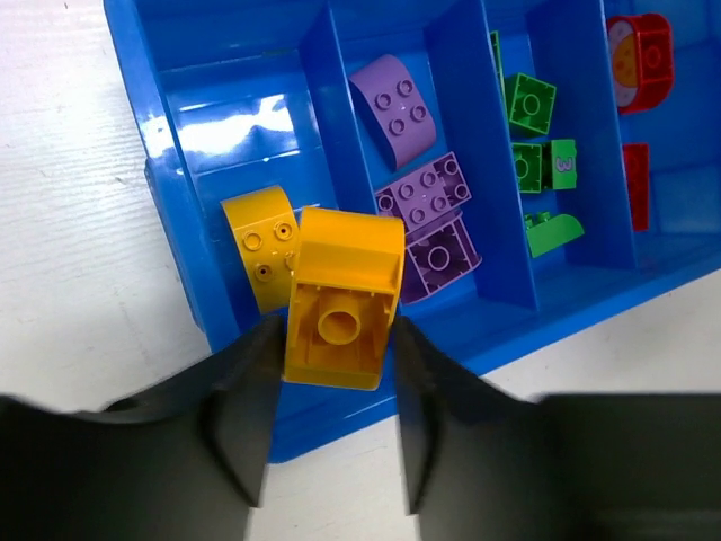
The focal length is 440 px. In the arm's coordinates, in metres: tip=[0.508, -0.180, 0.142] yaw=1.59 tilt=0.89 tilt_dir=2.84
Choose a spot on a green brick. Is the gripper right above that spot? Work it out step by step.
Green brick: pixel (530, 96)
Spot straight below the gripper: (336, 324)
Gap right in the picture ≈ 0.160 m
Gap up in the picture ≈ 0.123 m
Picture right, in the arm's axes = (cos(yaw), sin(yaw)) = (cos(1.59), sin(1.59)) = (-0.019, 1.000)
Picture up, in the arm's axes = (-sin(yaw), cos(yaw)) = (-1.000, -0.019)
Move = gap right × picture right + gap up × picture up = 0.160 × (-0.019, 1.000) + 0.123 × (-1.000, -0.019) = (-0.126, 0.158) m
Goal = tip + move = (0.508, -0.180) + (-0.126, 0.158) = (0.382, -0.022) m
Length of the move = √((-0.126)² + 0.158²) = 0.202 m
Lined up (within 0.02 m)? 0.202 ≥ 0.02, so no
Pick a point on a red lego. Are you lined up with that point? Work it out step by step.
Red lego: pixel (637, 160)
Spot straight below the gripper: (336, 324)
Gap right in the picture ≈ 0.261 m
Gap up in the picture ≈ 0.090 m
Picture right, in the arm's axes = (cos(yaw), sin(yaw)) = (cos(1.59), sin(1.59)) = (-0.019, 1.000)
Picture up, in the arm's axes = (-sin(yaw), cos(yaw)) = (-1.000, -0.019)
Move = gap right × picture right + gap up × picture up = 0.261 × (-0.019, 1.000) + 0.090 × (-1.000, -0.019) = (-0.095, 0.259) m
Goal = tip + move = (0.508, -0.180) + (-0.095, 0.259) = (0.413, 0.079) m
Length of the move = √((-0.095)² + 0.259²) = 0.276 m
Lined up (within 0.02 m)? 0.276 ≥ 0.02, so no
